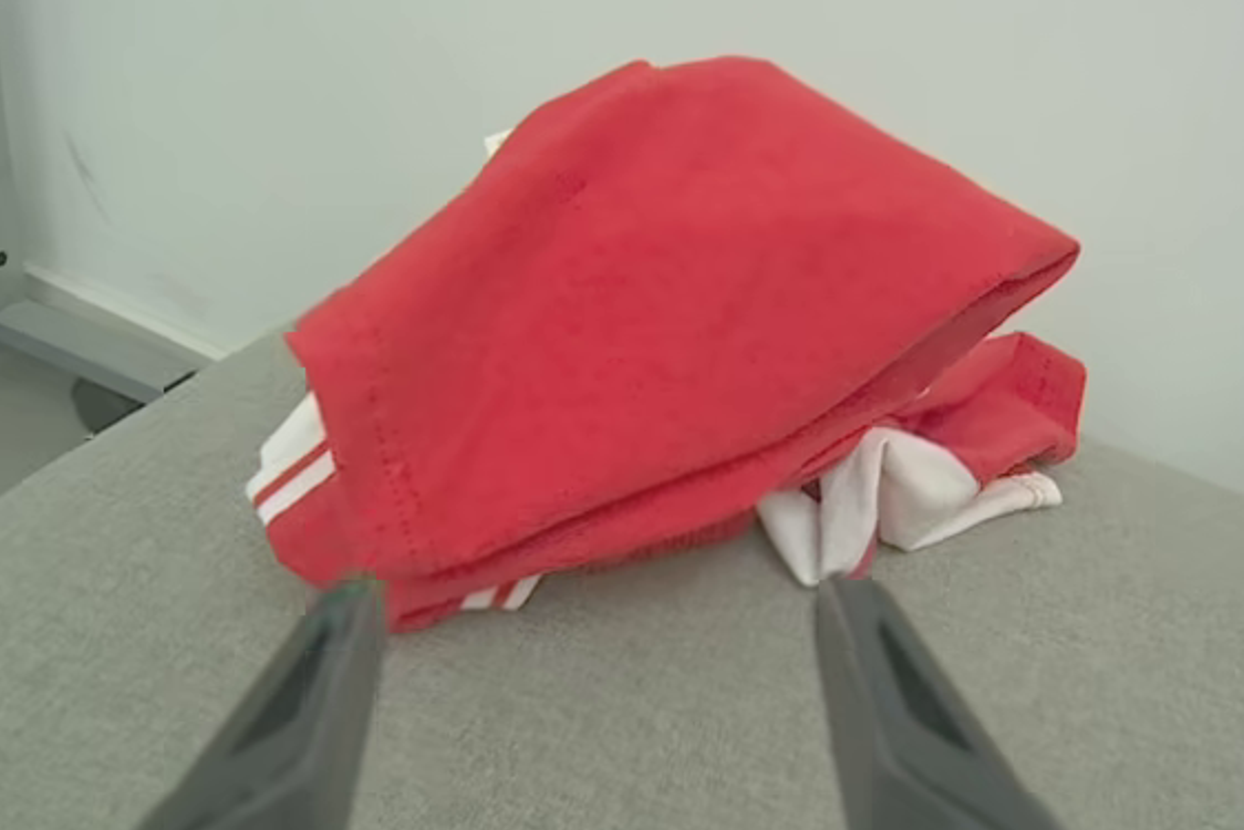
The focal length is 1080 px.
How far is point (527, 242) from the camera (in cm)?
25.2
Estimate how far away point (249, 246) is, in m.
0.79
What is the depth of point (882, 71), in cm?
56.5
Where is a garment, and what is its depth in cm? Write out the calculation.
Location: (711, 279)
Edges: (591, 82), (705, 539)
Size in pixels = √((705 - 591)² + (539 - 82)²) = 471 px
Actual size ≈ 11.8 cm
Depth = focal length · actual size / size in pixels = 1080 · 11.8 / 471 = 27.1 cm
